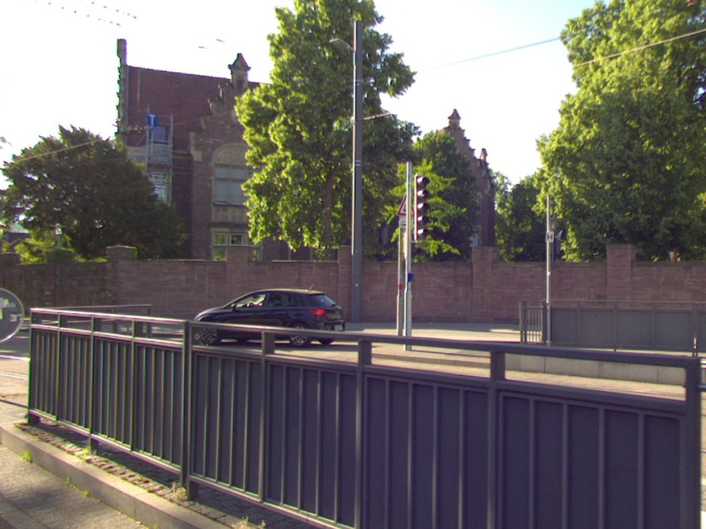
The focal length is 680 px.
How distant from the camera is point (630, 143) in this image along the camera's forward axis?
74.7 ft

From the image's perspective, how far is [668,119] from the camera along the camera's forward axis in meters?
23.5

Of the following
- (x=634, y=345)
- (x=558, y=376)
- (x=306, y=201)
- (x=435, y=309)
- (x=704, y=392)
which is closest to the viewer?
(x=704, y=392)

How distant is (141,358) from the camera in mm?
15464

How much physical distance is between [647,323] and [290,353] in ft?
26.3

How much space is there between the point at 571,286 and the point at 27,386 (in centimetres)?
1640

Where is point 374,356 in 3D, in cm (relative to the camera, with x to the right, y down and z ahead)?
(50, 190, 1447)

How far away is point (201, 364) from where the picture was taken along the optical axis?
1417cm

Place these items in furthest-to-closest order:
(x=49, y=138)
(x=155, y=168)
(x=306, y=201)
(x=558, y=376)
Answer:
(x=155, y=168)
(x=49, y=138)
(x=306, y=201)
(x=558, y=376)

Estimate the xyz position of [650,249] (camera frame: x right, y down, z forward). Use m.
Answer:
(10.41, -0.51, 22.91)

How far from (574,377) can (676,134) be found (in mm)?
15264

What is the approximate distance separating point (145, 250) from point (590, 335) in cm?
3472

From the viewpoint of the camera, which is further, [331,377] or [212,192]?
[212,192]

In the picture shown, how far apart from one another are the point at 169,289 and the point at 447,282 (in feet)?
33.0

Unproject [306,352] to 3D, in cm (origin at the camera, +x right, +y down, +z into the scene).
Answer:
(-103, 200, 1605)

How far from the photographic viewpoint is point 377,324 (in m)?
24.2

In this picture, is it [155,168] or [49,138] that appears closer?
[49,138]

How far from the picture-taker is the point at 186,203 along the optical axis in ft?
174

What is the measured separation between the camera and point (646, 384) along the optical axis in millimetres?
10348

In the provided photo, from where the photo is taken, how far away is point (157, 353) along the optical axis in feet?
54.2

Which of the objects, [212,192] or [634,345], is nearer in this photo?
[634,345]

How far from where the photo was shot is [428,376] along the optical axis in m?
11.7

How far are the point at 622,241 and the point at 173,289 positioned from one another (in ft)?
53.1
